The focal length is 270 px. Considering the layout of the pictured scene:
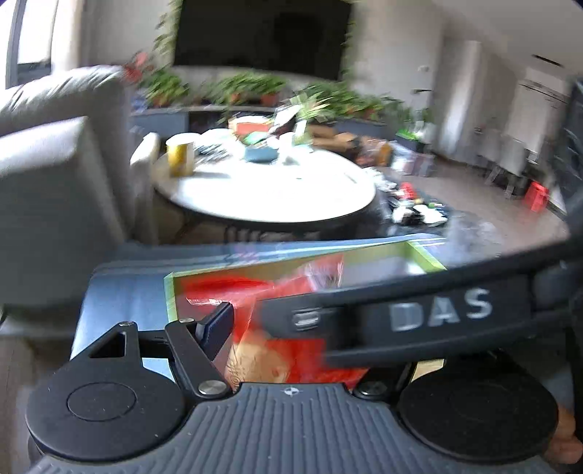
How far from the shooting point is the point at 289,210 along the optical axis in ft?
2.190

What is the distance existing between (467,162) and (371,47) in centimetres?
273.8

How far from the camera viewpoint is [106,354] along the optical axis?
0.232ft

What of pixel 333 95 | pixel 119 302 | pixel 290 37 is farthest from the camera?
pixel 333 95

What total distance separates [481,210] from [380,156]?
1.238 m

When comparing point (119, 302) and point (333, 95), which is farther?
point (333, 95)

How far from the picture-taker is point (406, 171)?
2543 mm

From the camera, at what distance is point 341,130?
2.459 metres

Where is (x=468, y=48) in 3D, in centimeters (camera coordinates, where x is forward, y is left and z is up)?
(262.6, -265.7, 292.6)

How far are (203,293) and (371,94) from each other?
119.26 inches

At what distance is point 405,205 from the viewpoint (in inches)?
33.87

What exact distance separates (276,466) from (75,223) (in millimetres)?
403

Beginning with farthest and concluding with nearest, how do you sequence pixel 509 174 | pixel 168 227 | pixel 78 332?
pixel 509 174 > pixel 168 227 > pixel 78 332

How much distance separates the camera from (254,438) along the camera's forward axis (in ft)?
0.138

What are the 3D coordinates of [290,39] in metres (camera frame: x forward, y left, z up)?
(1.924, 0.007, 1.805)

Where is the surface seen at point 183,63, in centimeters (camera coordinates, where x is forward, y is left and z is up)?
(173.8, 87.2, 145.7)

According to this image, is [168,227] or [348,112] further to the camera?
[348,112]

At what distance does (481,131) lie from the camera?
10.759 ft

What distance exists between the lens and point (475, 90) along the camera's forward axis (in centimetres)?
298.7

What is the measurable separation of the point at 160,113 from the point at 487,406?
7.397 feet

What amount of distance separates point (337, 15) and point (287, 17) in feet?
1.700

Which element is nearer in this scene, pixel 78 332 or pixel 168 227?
pixel 78 332

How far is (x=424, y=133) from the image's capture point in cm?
262.8
